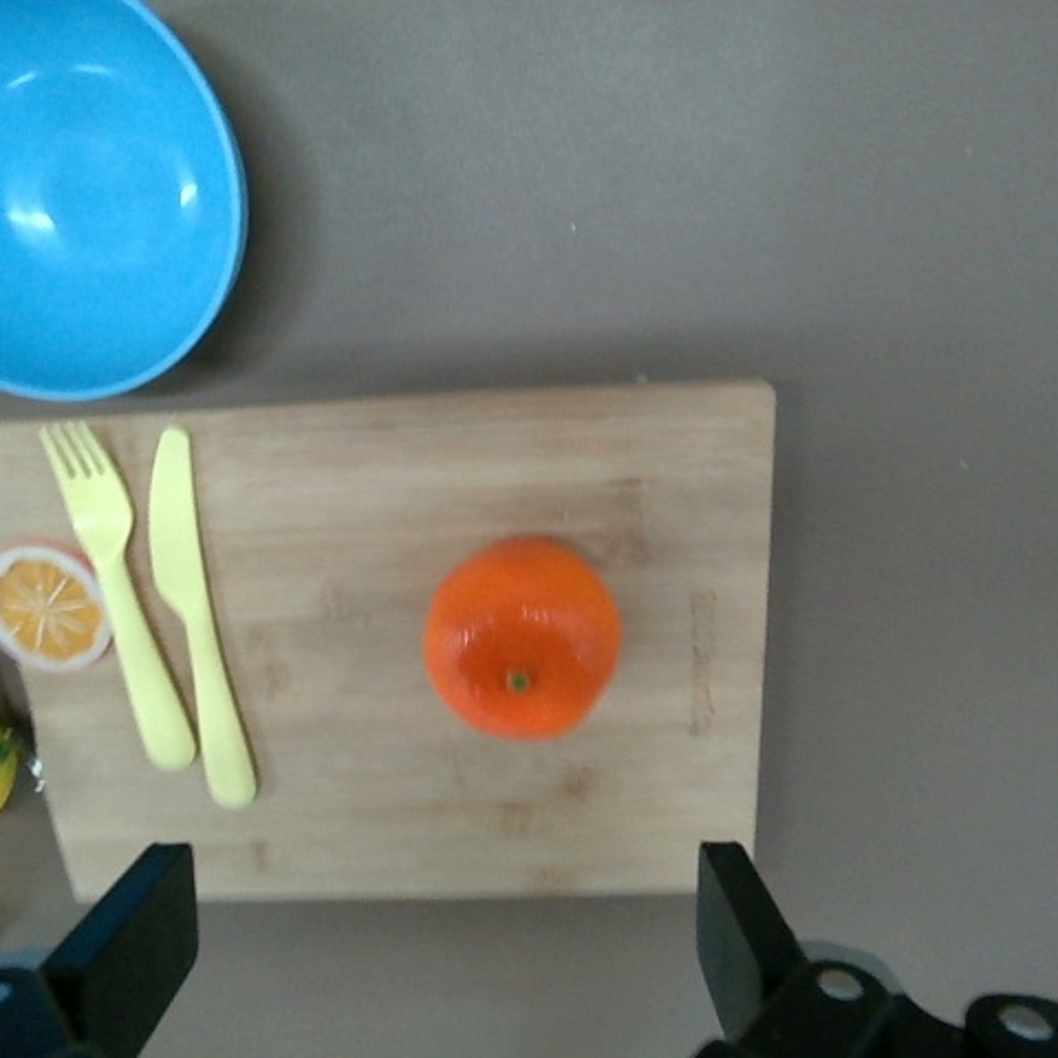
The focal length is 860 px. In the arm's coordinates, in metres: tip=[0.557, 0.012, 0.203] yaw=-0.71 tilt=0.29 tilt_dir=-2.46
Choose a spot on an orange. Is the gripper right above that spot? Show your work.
Orange: at (523, 633)
Where the gripper would land: (500, 517)
Gap right in the image: about 0.010 m
Gap up in the image: about -0.024 m
Image right, in the arm's axes = (cos(yaw), sin(yaw)) = (cos(-0.71), sin(-0.71)) = (0.758, -0.652)
Image up, in the arm's axes = (-sin(yaw), cos(yaw)) = (0.652, 0.758)
Move = gap right * image right + gap up * image up = 0.010 * (0.758, -0.652) + (-0.024) * (0.652, 0.758) = (-0.008, -0.025) m
Goal = tip + move = (0.557, 0.012) + (-0.008, -0.025) = (0.549, -0.013) m
Distance to move = sqrt((-0.008)^2 + (-0.025)^2) = 0.026 m
Lined up (within 0.02 m)? 0.026 >= 0.02, so no
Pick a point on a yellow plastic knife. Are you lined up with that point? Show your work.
Yellow plastic knife: at (175, 541)
Where the gripper would land: (500, 517)
Gap right in the image: about -0.132 m
Gap up in the image: about -0.007 m
Image right, in the arm's axes = (cos(yaw), sin(yaw)) = (cos(-0.71), sin(-0.71)) = (0.758, -0.652)
Image up, in the arm's axes = (-sin(yaw), cos(yaw)) = (0.652, 0.758)
Move = gap right * image right + gap up * image up = -0.132 * (0.758, -0.652) + (-0.007) * (0.652, 0.758) = (-0.105, 0.081) m
Goal = tip + move = (0.557, 0.012) + (-0.105, 0.081) = (0.452, 0.093) m
Distance to move = sqrt((-0.105)^2 + 0.081^2) = 0.133 m
Lined up (within 0.02 m)? 0.133 >= 0.02, so no
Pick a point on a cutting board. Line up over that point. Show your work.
Cutting board: at (342, 508)
Where the gripper would land: (500, 517)
Gap right in the image: about -0.063 m
Gap up in the image: about 0.005 m
Image right, in the arm's axes = (cos(yaw), sin(yaw)) = (cos(-0.71), sin(-0.71)) = (0.758, -0.652)
Image up, in the arm's axes = (-sin(yaw), cos(yaw)) = (0.652, 0.758)
Move = gap right * image right + gap up * image up = -0.063 * (0.758, -0.652) + 0.005 * (0.652, 0.758) = (-0.044, 0.045) m
Goal = tip + move = (0.557, 0.012) + (-0.044, 0.045) = (0.513, 0.057) m
Distance to move = sqrt((-0.044)^2 + 0.045^2) = 0.063 m
Lined up before the move (within 0.02 m)? 0.063 >= 0.02, so no
